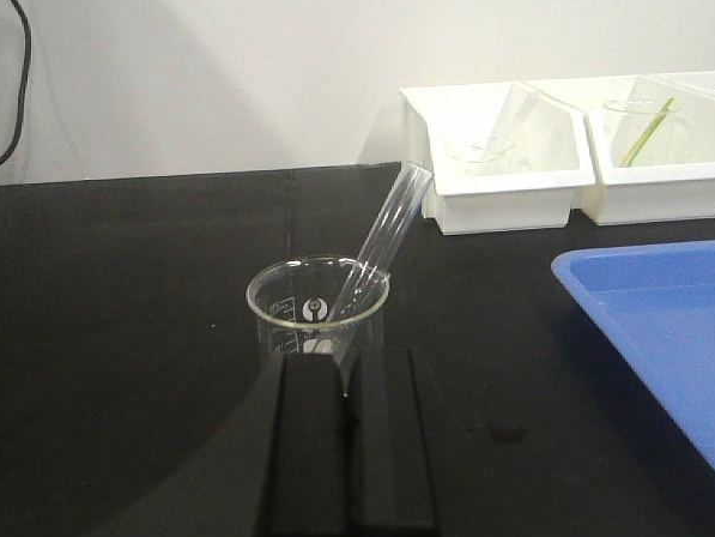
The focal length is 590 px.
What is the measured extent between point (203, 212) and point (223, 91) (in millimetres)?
195

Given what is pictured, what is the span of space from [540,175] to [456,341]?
217 millimetres

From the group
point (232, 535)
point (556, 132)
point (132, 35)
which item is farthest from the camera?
point (132, 35)

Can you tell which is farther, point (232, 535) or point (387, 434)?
point (387, 434)

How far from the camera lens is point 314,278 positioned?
1.190ft

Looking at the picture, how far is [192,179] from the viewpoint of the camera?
0.806 metres

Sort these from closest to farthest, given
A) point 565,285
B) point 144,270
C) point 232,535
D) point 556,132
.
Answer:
point 232,535
point 565,285
point 144,270
point 556,132

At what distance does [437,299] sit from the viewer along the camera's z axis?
0.500m

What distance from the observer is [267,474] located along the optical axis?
0.076 m

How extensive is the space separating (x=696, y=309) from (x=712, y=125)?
0.256 metres

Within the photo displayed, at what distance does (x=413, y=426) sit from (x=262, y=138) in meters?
0.769

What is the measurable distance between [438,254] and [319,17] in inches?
14.97

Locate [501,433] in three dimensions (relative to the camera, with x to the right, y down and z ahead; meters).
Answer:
(0.085, 0.097, 0.361)

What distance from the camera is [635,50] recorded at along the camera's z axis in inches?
31.70

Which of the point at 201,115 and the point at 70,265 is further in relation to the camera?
the point at 201,115

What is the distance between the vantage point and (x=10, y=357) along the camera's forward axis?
1.462 ft

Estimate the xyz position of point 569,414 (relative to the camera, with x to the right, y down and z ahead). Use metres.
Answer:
(0.130, 0.089, 0.374)

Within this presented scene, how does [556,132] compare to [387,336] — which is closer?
[387,336]

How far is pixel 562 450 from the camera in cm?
34.9

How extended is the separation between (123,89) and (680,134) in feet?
2.223

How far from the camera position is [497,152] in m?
0.736

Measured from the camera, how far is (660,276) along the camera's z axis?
1.625ft

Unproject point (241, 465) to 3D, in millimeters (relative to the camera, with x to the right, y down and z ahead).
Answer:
(-15, 25, 77)
